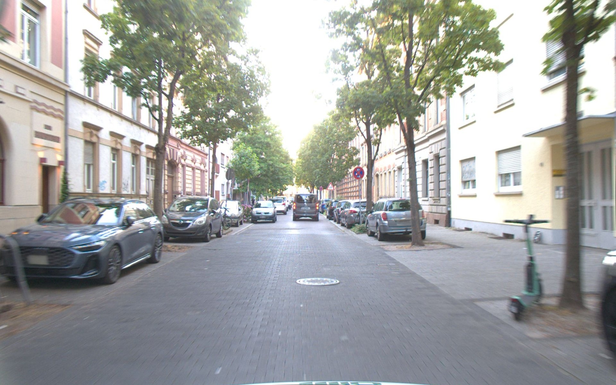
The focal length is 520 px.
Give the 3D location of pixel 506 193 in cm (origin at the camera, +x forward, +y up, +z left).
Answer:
(1755, -14, -655)

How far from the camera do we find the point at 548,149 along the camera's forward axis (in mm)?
14670

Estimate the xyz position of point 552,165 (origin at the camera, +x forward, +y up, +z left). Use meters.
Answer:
(14.45, 0.64, -6.68)

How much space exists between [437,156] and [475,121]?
5966 millimetres

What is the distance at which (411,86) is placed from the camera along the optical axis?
1797 centimetres

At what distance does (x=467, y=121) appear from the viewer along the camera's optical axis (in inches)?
869

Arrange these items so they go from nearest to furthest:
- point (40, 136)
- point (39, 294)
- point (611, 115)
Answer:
point (39, 294) < point (611, 115) < point (40, 136)

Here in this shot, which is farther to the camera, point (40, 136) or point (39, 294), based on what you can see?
point (40, 136)

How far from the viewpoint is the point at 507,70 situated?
17.8 meters

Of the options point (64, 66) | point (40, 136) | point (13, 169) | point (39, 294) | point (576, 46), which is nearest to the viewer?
point (576, 46)

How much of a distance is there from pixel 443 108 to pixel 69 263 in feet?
65.0

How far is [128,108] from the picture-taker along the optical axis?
23.9m

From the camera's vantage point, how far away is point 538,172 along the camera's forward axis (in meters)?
15.3

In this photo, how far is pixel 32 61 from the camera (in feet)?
52.0

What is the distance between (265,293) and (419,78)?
32.9 feet

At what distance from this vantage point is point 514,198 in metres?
16.9

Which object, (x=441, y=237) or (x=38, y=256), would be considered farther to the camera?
(x=441, y=237)

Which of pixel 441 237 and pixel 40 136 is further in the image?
pixel 441 237

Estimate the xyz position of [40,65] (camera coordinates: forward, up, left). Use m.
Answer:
(16.20, 3.69, 8.51)

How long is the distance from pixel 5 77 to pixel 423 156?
21.2 m

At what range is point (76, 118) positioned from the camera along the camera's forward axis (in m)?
18.3

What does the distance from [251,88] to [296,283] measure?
15.5 metres

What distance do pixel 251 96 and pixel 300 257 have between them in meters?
12.4
